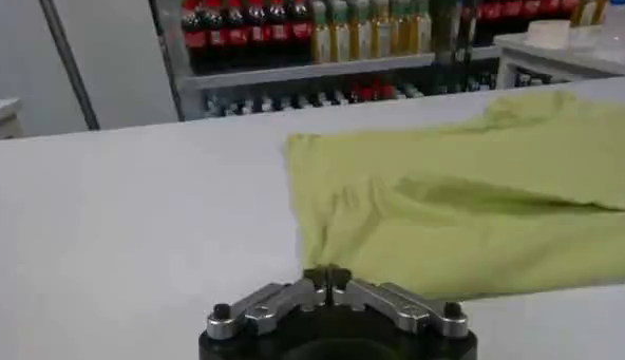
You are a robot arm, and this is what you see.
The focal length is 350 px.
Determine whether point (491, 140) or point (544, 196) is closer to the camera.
point (544, 196)
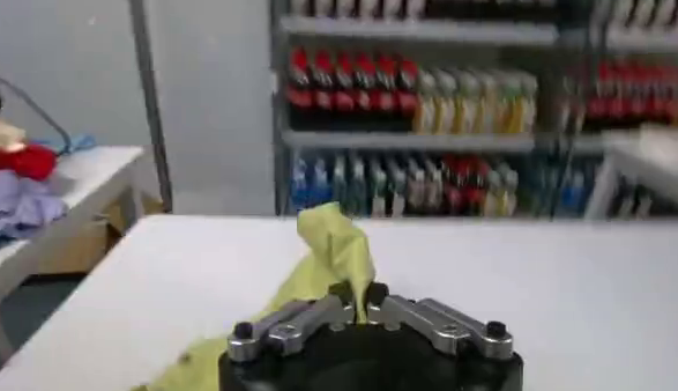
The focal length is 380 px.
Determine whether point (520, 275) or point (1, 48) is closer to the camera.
point (520, 275)
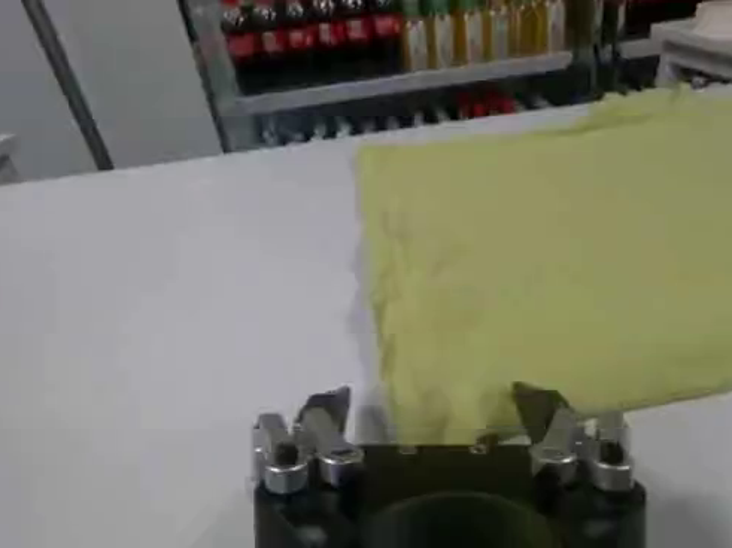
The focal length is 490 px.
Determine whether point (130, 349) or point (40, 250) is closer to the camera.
point (130, 349)
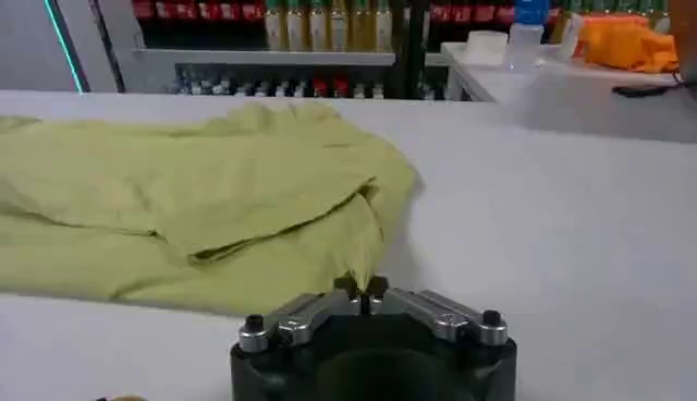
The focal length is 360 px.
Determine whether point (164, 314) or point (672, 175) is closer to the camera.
point (164, 314)
